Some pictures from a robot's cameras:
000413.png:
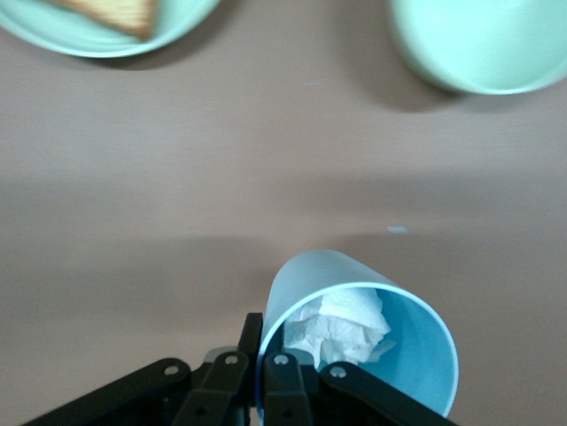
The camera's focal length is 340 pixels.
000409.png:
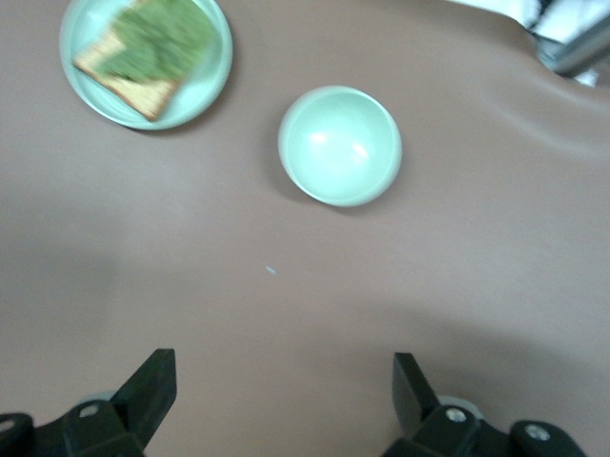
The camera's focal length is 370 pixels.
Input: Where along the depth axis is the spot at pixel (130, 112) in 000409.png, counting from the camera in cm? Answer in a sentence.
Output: The photo places the spot at pixel (130, 112) in 000409.png at a depth of 46.2 cm.
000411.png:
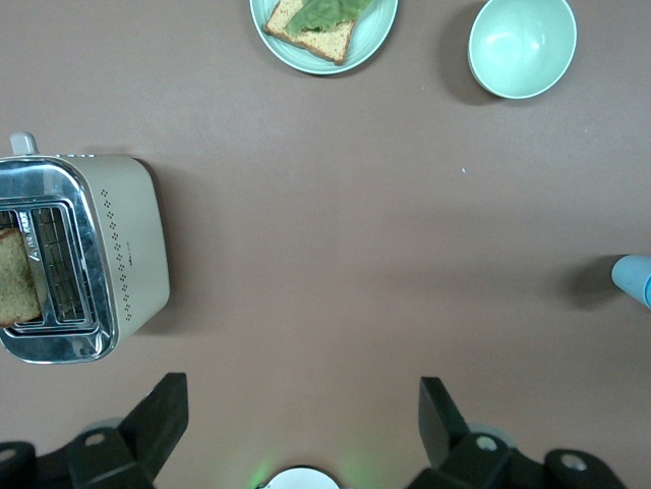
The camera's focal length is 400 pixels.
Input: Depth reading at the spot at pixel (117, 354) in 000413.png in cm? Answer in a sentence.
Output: Along the camera's viewing axis, the spot at pixel (117, 354) in 000413.png is 28.8 cm out.
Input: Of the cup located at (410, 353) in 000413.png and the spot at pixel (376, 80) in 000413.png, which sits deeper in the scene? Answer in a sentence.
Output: Of the cup located at (410, 353) in 000413.png and the spot at pixel (376, 80) in 000413.png, the one farther from the camera is the spot at pixel (376, 80) in 000413.png.
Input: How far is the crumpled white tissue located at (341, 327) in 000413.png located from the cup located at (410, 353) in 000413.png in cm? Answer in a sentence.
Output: Measured in 3D, the distance from the crumpled white tissue located at (341, 327) in 000413.png to the cup located at (410, 353) in 000413.png is 3.4 cm.
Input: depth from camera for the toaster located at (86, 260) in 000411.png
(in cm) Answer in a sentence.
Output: From where the picture was taken, the toaster located at (86, 260) in 000411.png is about 45.3 cm away.
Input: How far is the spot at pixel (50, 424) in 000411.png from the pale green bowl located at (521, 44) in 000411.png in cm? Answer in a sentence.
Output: Between the spot at pixel (50, 424) in 000411.png and the pale green bowl located at (521, 44) in 000411.png, the distance is 99.4 cm.
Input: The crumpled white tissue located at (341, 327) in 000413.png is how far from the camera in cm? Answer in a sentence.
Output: Along the camera's viewing axis, the crumpled white tissue located at (341, 327) in 000413.png is 16.8 cm out.
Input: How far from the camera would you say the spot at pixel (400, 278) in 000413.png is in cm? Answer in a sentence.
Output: The range from the camera to the spot at pixel (400, 278) in 000413.png is 29.0 cm.
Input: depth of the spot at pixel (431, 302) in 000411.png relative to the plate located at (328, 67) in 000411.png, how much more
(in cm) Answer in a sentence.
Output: The difference in camera distance, the spot at pixel (431, 302) in 000411.png minus the plate located at (328, 67) in 000411.png, is 8.8 cm.
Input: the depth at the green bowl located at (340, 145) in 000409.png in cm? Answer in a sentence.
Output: The depth at the green bowl located at (340, 145) in 000409.png is 46.8 cm.
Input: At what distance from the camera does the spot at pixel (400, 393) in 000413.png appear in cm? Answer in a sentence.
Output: Measured from the camera, the spot at pixel (400, 393) in 000413.png is 10.0 cm away.
